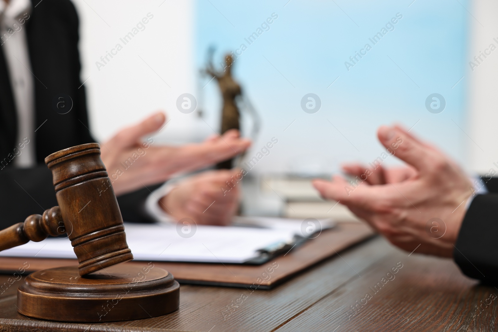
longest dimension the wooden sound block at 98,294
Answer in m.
About 0.111 m
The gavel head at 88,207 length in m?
About 0.087 m
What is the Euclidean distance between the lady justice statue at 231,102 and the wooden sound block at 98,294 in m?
About 0.790 m
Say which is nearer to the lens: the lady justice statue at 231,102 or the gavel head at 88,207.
The gavel head
